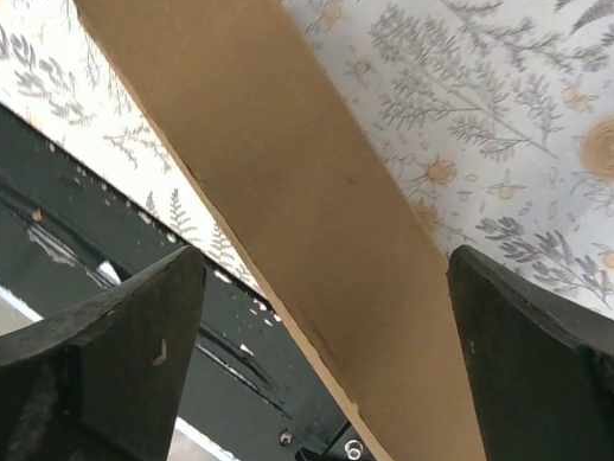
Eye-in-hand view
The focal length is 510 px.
The lateral offset of the floral cloth near column 583, row 93 from the gripper fingertips is 172 mm right.
In the pointing direction, the distance still to close between the jaws and the brown paper box near column 192, row 30 is 60 mm.
The approach depth from the fingertips to the floral cloth near column 583, row 93 is about 189 mm.
To reach the brown paper box near column 192, row 30, the hand has to go left.
